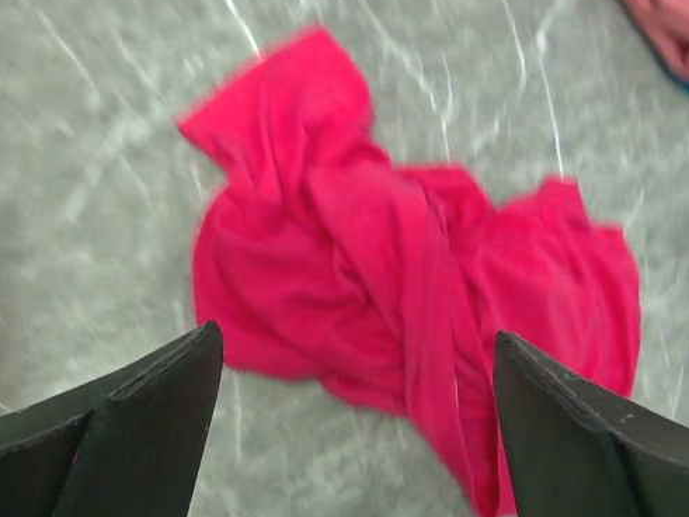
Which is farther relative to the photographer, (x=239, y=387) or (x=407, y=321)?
(x=239, y=387)

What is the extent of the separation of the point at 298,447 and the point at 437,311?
0.404 feet

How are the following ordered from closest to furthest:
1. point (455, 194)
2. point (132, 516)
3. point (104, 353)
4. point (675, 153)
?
point (132, 516), point (104, 353), point (455, 194), point (675, 153)

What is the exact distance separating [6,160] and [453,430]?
12.95 inches

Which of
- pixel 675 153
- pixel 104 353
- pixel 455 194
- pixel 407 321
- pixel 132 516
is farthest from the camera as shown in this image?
pixel 675 153

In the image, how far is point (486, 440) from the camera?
1.104ft

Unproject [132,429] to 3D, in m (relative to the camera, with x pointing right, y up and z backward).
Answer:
(-0.038, -0.030, -0.099)

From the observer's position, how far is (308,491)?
0.33m

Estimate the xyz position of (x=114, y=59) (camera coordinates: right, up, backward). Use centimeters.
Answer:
(-16.3, 14.1, -40.4)

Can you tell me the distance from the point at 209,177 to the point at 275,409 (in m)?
0.17

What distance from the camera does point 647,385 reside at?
0.41 meters

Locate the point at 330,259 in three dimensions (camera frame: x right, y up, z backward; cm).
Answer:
(-0.8, -0.1, -32.8)

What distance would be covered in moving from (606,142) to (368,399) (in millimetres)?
329

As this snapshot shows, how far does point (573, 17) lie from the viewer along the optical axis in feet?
1.74

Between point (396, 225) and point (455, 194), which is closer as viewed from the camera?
point (396, 225)

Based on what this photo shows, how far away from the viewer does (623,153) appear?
485 millimetres

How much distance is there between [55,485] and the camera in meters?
0.08

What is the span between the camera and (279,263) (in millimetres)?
331

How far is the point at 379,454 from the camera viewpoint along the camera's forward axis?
351 millimetres

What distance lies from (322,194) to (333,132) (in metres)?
0.07

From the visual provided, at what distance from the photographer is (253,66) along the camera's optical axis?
416 mm

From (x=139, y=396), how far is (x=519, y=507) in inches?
3.33

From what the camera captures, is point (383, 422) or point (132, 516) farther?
point (383, 422)
